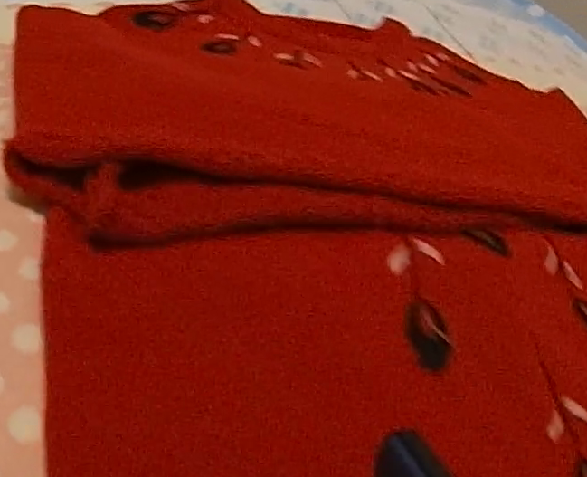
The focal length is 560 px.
Let me know the depth of the spot at pixel 241,385. (Unit: cm)
Answer: 15.1 centimeters.
Can you measure the spot at pixel 396,139 to the spot at pixel 490,395 (cm)?
Answer: 13.2 centimeters.
The spot at pixel 583,66 vs the spot at pixel 556,250: is the first one farther from the camera? Reply YES or NO.
Answer: YES.
What's the z-distance of the spot at pixel 23,469 from the camera (cm)?
Answer: 12.1 centimeters.
does the spot at pixel 490,395 exceed 20 centimeters in distance from the camera
Reply YES or NO.
Answer: NO.
From the camera, how far is the spot at pixel 240,472 (cm)?
Answer: 13.3 centimeters.
Compute the depth of the spot at pixel 396,139 in camera coordinates. (Unit: cm)
Answer: 26.1 centimeters.
